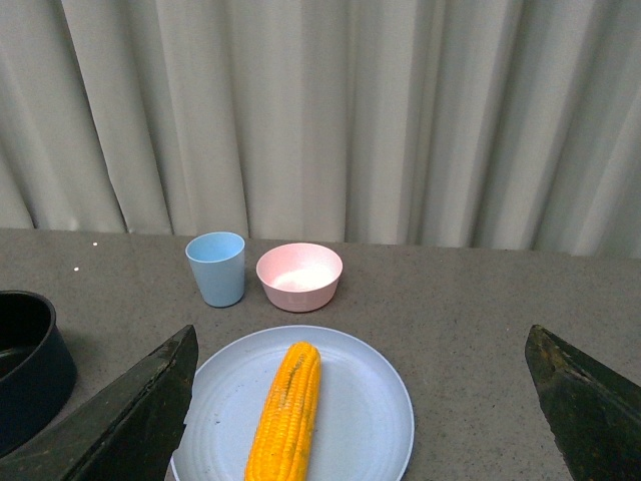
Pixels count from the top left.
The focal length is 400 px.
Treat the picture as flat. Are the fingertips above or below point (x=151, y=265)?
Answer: below
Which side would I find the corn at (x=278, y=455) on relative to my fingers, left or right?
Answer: left
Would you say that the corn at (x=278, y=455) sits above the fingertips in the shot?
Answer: no
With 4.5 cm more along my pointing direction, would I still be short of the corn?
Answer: yes
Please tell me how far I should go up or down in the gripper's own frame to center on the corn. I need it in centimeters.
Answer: down by 23.0 cm
